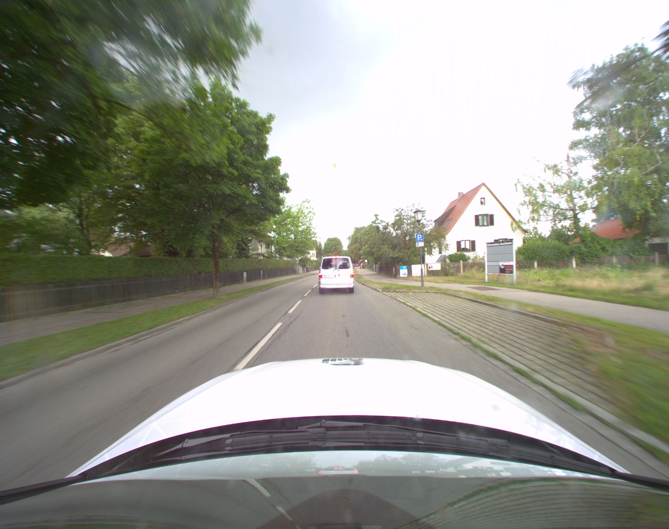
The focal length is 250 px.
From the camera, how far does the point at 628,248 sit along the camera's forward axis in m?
19.8

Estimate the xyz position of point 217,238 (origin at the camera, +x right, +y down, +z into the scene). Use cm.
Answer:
(-600, -120, 1233)

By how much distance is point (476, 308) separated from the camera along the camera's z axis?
7718 millimetres

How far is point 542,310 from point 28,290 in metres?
15.0

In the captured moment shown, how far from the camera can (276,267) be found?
31.7m

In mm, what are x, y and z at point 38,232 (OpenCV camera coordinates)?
(-12276, -1243, 10216)

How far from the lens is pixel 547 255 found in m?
20.0

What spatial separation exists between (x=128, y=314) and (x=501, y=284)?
16644mm

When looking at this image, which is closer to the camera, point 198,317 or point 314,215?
point 198,317

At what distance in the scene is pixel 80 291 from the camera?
30.5 ft

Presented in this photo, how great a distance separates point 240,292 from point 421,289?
34.7ft

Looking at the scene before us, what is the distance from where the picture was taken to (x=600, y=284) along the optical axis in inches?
410

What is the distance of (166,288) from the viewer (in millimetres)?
13546

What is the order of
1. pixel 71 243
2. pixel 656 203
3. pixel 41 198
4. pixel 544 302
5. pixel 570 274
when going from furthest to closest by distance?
1. pixel 656 203
2. pixel 570 274
3. pixel 71 243
4. pixel 41 198
5. pixel 544 302

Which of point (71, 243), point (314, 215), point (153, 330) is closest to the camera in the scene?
point (153, 330)

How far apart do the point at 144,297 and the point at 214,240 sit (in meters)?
4.27

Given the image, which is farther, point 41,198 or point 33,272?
point 41,198

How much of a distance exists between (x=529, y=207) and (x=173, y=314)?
27.5 metres

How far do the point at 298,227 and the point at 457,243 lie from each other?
25998 mm

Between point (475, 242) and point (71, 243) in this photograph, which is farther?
point (475, 242)

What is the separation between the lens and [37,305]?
8077 mm

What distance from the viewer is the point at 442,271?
68.0ft

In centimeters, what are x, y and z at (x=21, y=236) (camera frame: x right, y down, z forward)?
(-1226, -102, 965)
